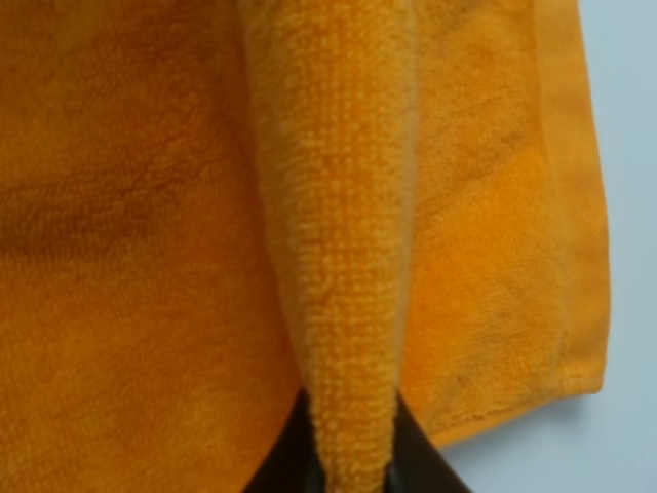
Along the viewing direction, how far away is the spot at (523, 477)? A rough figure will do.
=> Approximately 19 cm
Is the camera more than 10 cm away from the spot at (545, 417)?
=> Yep
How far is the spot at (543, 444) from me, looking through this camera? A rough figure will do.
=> Approximately 20 cm
